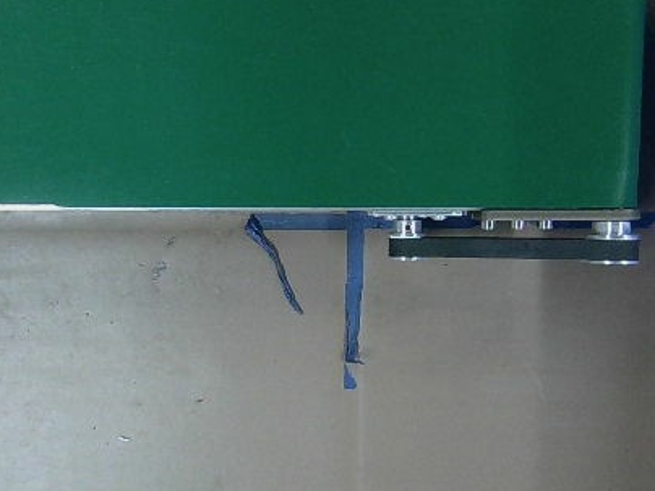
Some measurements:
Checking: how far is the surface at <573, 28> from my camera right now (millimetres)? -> ~383 mm
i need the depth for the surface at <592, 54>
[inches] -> ~15.1 in
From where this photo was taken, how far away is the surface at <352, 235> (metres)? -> ~0.453 m
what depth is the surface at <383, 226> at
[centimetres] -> ~45.2 cm
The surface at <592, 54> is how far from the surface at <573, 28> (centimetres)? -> ~1.6 cm
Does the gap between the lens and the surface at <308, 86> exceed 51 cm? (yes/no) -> No
